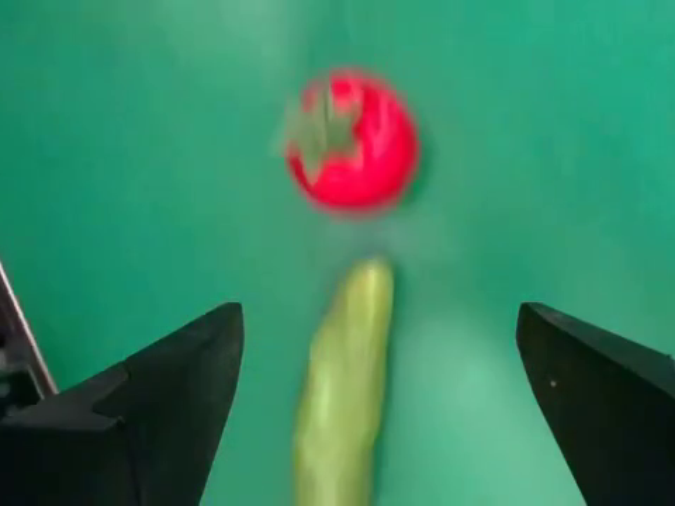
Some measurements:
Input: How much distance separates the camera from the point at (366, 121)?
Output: 20.6 centimetres
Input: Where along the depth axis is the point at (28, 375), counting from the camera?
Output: 32.0 centimetres
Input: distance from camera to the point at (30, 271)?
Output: 34.0 centimetres
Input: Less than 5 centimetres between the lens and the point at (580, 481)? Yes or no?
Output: no
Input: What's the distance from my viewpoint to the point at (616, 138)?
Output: 23.0 centimetres
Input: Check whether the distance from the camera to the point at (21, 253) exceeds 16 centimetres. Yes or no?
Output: yes
